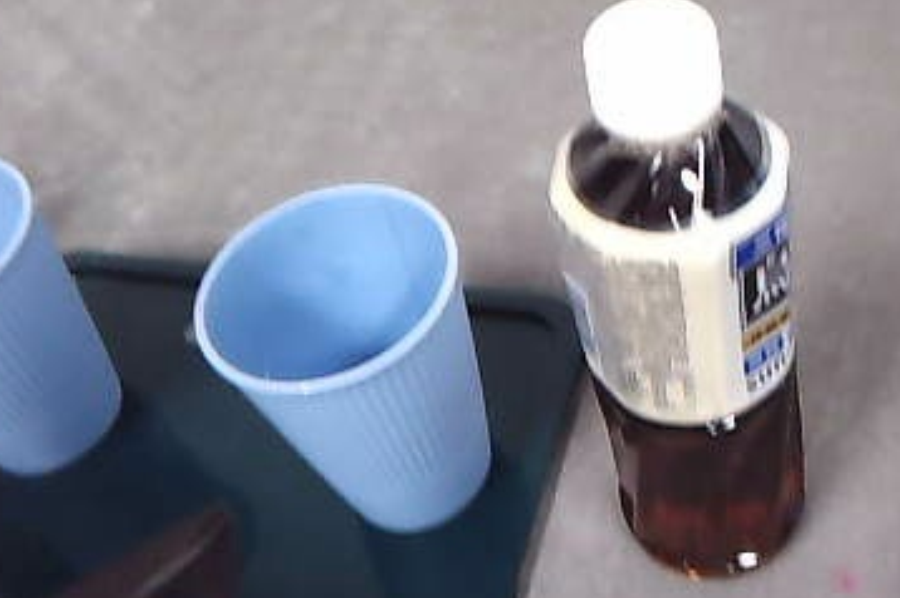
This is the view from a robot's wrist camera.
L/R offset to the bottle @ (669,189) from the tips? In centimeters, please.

1.9 centimeters right

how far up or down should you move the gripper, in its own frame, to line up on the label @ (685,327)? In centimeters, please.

4.4 centimeters down

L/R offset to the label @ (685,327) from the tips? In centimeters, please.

2.4 centimeters right

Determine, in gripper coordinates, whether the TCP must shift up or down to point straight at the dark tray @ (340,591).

Down

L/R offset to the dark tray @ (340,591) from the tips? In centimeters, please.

8.6 centimeters left

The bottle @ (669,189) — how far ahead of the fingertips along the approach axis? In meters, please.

Approx. 0.147 meters

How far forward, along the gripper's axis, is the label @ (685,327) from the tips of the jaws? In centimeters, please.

Approx. 15.3 centimeters

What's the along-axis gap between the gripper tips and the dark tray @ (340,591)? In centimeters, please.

Approx. 22.4 centimeters

